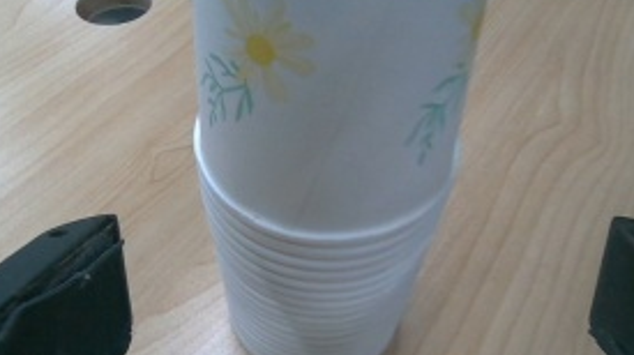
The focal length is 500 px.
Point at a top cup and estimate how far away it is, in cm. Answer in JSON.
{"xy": [335, 47], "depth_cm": 8.5}
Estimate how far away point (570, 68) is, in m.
0.32
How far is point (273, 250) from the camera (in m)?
0.13
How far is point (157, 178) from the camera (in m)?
0.25
